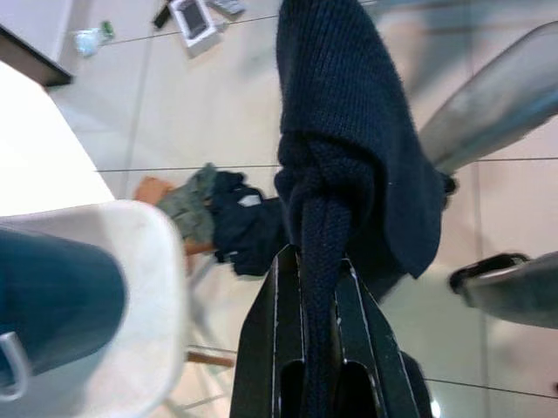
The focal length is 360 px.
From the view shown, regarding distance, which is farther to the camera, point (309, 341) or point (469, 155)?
point (469, 155)

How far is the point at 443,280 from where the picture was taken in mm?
870

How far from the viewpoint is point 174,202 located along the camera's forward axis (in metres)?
1.049

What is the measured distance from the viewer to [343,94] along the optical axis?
8.0 cm

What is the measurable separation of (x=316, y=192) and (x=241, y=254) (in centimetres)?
88.5

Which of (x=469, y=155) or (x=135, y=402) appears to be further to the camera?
(x=135, y=402)

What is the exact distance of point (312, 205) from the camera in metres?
0.083

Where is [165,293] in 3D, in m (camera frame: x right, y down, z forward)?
(-0.227, 0.170, 0.696)

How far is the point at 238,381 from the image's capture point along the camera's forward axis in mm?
67

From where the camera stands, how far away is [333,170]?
0.083m

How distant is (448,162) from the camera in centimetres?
45.9

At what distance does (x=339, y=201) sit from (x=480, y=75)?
0.384 meters

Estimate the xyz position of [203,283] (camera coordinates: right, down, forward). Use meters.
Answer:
(-0.222, 0.219, 1.021)

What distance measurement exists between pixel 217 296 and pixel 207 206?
0.259 m

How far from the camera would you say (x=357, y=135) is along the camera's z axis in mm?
82

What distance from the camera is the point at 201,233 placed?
3.290 feet

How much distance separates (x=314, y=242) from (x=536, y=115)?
14.98 inches

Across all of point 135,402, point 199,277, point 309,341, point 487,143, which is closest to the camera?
point 309,341

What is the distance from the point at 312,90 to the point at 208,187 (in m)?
0.998

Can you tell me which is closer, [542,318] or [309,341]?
[309,341]

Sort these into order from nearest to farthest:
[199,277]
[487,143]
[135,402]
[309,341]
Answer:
[309,341]
[487,143]
[135,402]
[199,277]

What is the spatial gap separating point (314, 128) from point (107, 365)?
2.576 ft

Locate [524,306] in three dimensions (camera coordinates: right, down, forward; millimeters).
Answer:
(309, 126, 443)
